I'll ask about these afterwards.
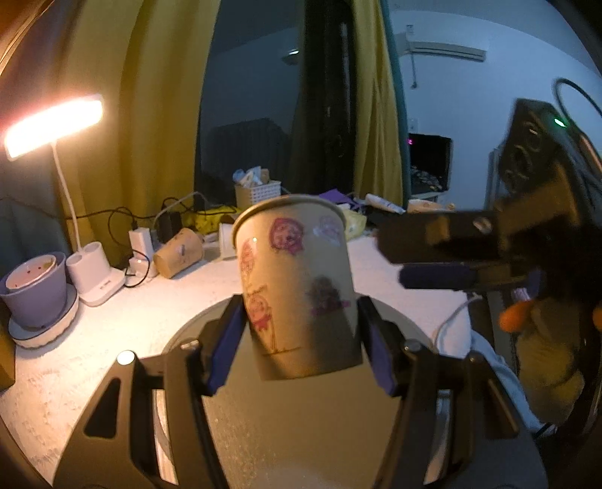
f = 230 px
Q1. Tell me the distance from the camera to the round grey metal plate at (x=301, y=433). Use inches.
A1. 5.6 inches.

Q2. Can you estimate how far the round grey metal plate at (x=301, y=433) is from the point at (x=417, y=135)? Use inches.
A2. 82.1 inches.

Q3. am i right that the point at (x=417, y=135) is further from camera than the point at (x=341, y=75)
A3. Yes.

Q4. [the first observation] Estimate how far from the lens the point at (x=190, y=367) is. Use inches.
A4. 2.5 inches.

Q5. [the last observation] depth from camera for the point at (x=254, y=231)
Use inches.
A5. 4.4 inches.

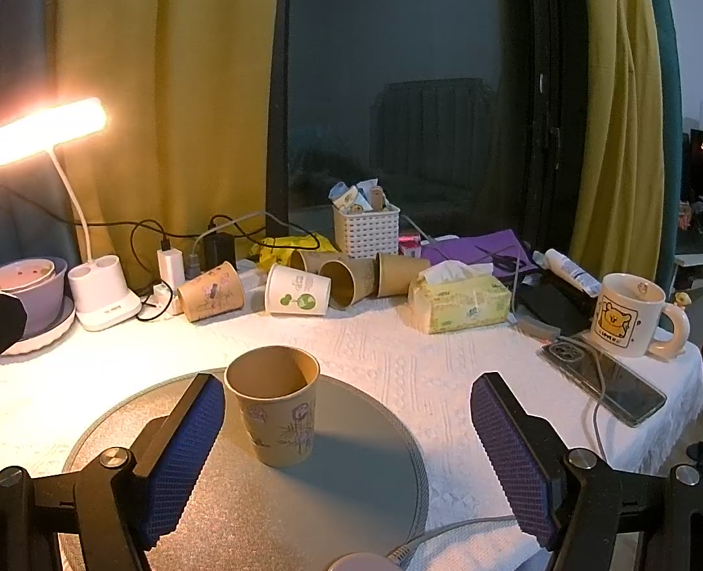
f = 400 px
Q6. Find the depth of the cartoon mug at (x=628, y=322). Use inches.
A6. 16.4 inches.

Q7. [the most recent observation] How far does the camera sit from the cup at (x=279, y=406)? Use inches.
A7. 10.6 inches.

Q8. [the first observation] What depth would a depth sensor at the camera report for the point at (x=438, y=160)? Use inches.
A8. 61.2 inches.

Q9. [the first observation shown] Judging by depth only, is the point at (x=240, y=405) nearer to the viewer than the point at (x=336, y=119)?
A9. Yes.

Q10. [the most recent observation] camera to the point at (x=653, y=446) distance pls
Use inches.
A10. 12.4 inches.

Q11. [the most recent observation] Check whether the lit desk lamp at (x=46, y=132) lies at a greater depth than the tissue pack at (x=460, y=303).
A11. No.

